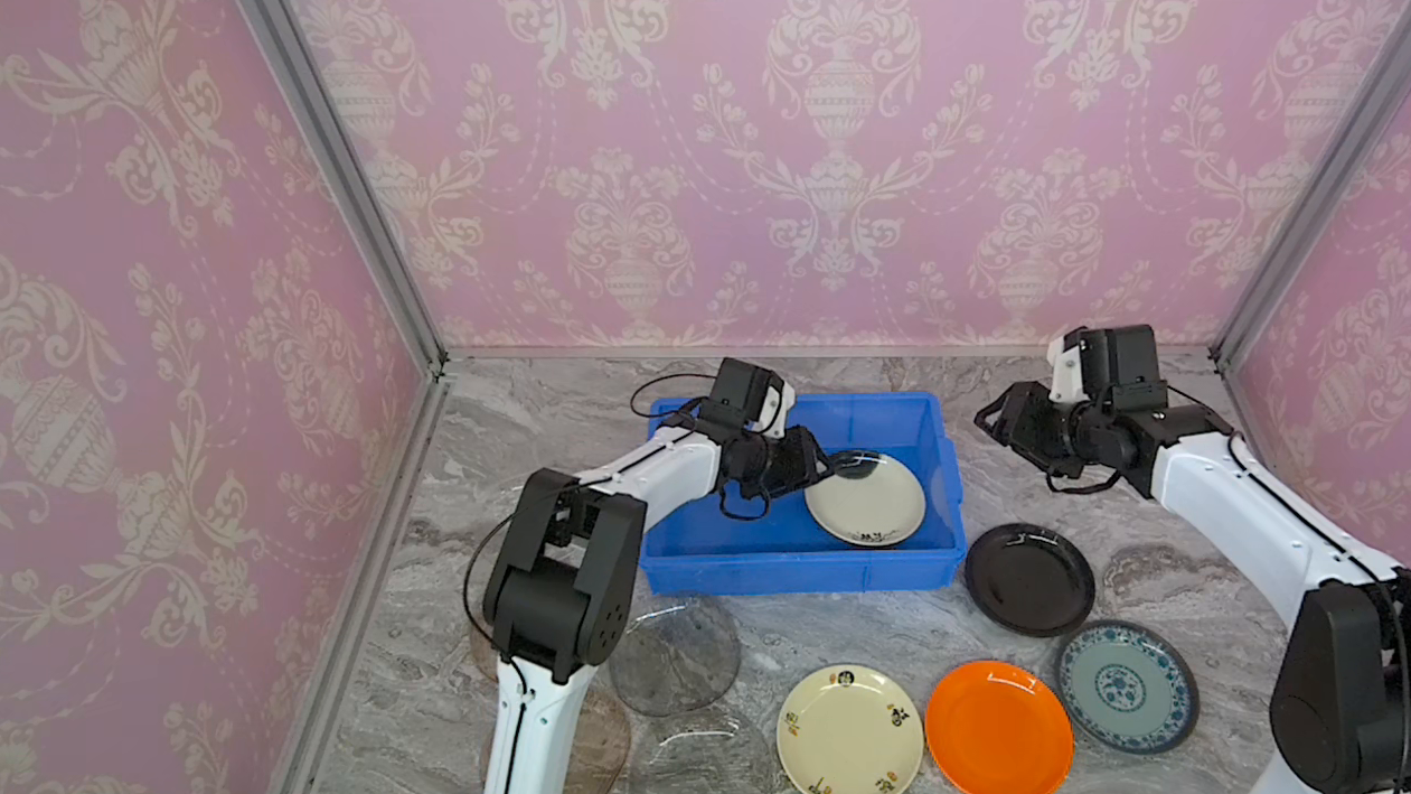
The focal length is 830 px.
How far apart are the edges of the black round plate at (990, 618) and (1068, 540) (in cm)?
13.8
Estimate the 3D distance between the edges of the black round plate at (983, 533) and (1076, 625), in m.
0.147
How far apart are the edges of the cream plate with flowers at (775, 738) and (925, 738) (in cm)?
15.6
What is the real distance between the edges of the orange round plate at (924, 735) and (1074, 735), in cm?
15.5
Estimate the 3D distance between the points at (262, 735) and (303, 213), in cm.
58.2
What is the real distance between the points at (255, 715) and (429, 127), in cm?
68.6
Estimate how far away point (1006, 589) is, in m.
0.972
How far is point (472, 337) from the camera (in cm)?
127.0
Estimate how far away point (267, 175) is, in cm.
90.3
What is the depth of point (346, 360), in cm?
106.0
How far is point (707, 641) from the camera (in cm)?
95.2
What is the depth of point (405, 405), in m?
1.225
